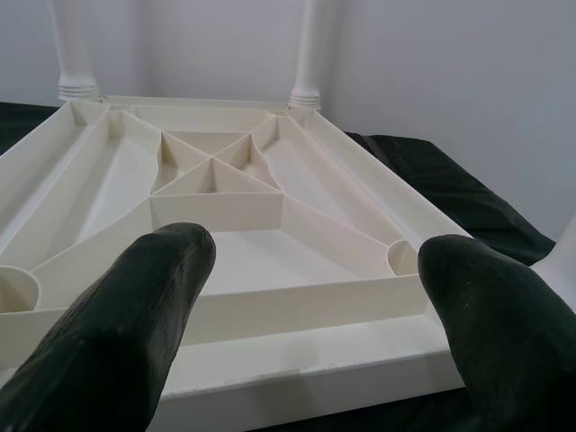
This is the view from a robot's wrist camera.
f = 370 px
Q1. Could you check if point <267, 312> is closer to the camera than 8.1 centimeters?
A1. no

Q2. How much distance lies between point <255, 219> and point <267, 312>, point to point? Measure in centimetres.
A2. approx. 13.7 centimeters

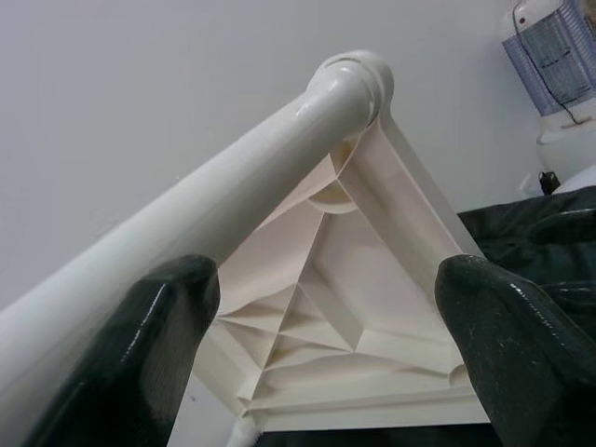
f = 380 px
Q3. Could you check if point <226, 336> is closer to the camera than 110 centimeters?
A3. yes

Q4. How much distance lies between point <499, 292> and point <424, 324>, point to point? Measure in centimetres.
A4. approx. 33.0 centimeters

